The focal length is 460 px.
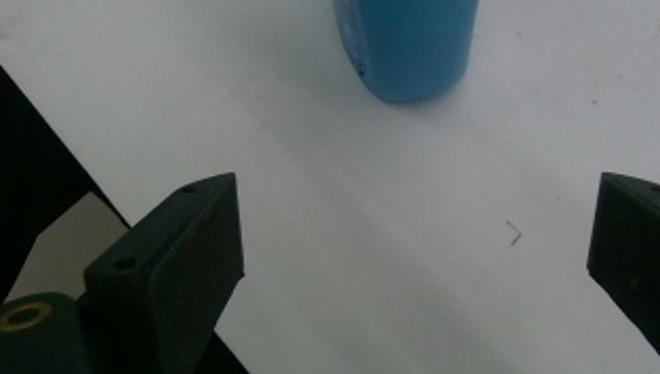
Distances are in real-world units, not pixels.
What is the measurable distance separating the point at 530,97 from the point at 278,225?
0.110 meters

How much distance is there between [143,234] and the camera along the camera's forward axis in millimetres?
77

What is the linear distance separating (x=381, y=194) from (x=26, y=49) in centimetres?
17.9

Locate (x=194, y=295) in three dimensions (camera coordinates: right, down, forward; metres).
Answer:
(-0.023, 0.018, 0.080)

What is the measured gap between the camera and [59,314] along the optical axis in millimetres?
66

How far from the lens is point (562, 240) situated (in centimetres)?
15.6

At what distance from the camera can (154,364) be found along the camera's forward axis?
6.9 centimetres

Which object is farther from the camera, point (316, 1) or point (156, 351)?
point (316, 1)

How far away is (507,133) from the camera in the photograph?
0.170 metres

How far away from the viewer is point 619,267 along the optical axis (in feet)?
0.289

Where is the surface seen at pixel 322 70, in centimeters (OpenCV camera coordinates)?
(-0.3, -4.9, 19.1)

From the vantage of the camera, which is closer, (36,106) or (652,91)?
(652,91)

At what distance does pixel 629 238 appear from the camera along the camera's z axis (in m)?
0.084

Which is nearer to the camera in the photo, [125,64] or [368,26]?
[368,26]

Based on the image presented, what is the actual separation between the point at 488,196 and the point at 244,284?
0.096 meters

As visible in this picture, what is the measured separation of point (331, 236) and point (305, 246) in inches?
0.40

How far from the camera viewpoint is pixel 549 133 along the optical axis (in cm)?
16.7

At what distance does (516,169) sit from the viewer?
0.166 meters

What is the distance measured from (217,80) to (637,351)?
189 millimetres

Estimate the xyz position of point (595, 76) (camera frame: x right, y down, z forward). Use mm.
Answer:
(105, -44, 169)

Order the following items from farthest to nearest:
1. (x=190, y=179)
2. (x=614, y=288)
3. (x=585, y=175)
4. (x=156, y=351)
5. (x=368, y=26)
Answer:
(x=190, y=179) > (x=585, y=175) > (x=368, y=26) > (x=614, y=288) > (x=156, y=351)

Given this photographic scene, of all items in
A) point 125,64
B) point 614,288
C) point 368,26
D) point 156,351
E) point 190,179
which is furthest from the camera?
point 125,64

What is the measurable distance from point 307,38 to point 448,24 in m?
0.081
